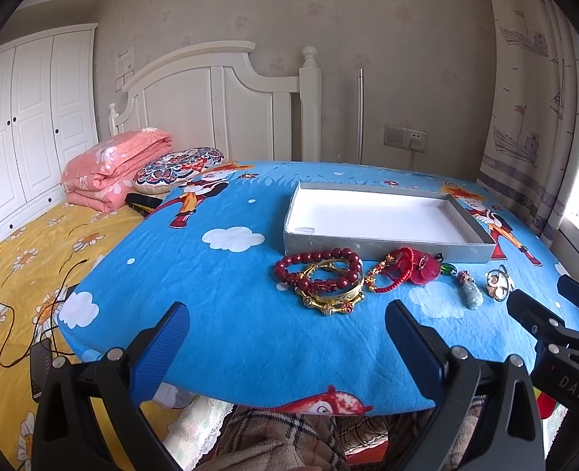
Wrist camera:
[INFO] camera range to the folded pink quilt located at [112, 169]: 0.781 meters
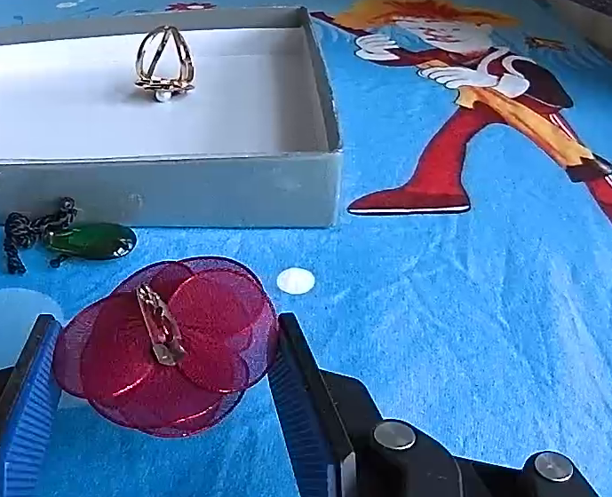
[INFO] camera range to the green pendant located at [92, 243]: 0.182 meters
